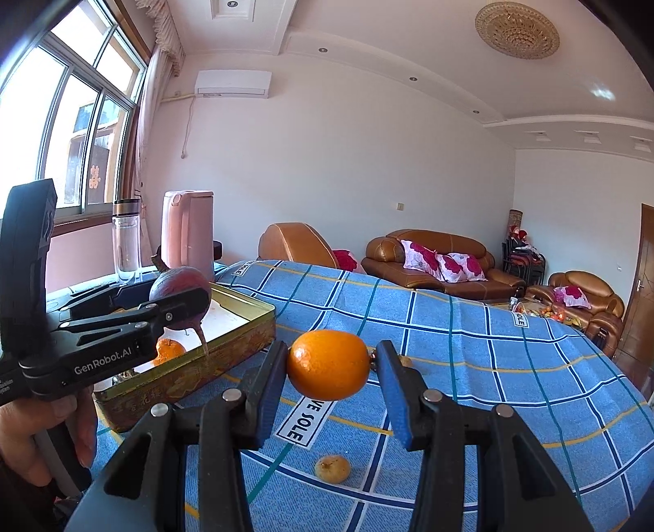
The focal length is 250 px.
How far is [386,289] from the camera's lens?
484 mm

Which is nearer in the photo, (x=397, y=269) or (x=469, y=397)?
(x=469, y=397)

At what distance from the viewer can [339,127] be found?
243.1 centimetres

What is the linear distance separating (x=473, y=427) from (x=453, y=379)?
11.16 inches

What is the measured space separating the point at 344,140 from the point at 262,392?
291.8cm

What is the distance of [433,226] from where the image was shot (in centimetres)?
312.4

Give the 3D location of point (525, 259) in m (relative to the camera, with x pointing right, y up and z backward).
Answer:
(2.907, 0.330, -2.903)

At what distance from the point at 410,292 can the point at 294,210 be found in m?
2.316

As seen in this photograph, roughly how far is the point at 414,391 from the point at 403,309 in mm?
381

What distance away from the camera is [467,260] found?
2.716m

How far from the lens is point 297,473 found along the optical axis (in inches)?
6.38

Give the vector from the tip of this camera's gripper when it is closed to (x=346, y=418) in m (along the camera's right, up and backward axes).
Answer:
(0.016, -0.105, -0.104)

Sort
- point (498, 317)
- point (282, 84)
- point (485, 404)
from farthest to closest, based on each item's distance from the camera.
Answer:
point (282, 84), point (498, 317), point (485, 404)

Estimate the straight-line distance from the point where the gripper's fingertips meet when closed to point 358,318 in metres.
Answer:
0.322

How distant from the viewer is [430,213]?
3.060 metres

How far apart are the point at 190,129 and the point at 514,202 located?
5.079 meters

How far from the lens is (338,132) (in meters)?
2.447

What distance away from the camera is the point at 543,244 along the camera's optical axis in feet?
9.785

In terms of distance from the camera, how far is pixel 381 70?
219.6 centimetres

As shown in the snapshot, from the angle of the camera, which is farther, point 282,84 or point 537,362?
point 282,84

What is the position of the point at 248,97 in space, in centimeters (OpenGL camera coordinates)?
(-85.6, 193.6, -201.0)

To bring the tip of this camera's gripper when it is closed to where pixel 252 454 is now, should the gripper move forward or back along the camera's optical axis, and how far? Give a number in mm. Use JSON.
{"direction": "forward", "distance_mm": 44}

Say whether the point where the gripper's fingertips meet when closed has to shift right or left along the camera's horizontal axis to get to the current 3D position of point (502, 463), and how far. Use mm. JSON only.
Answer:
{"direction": "right", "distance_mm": 45}

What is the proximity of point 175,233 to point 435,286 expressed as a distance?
220.6 cm

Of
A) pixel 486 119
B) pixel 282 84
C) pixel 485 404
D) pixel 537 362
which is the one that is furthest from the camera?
pixel 486 119

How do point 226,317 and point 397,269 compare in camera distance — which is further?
point 397,269

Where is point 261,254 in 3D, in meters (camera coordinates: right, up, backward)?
(-0.592, 0.236, -2.125)
